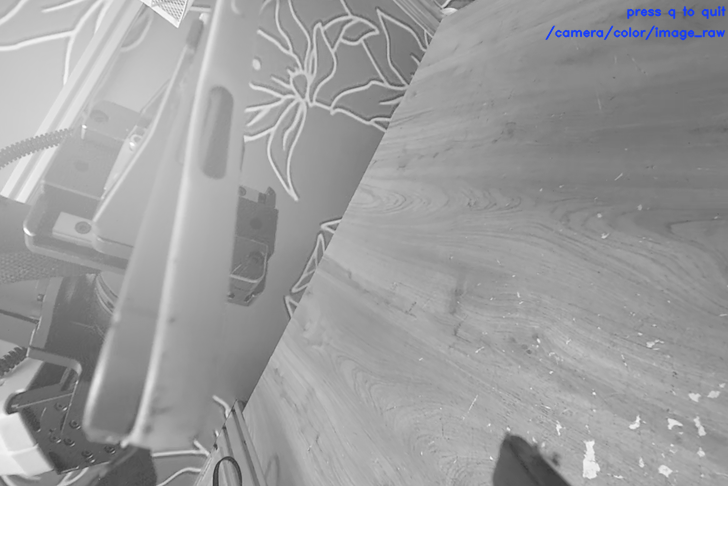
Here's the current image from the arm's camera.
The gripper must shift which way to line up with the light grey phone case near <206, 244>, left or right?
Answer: Left.
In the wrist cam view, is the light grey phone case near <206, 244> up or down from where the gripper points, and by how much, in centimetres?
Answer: Up: 5.1 centimeters.
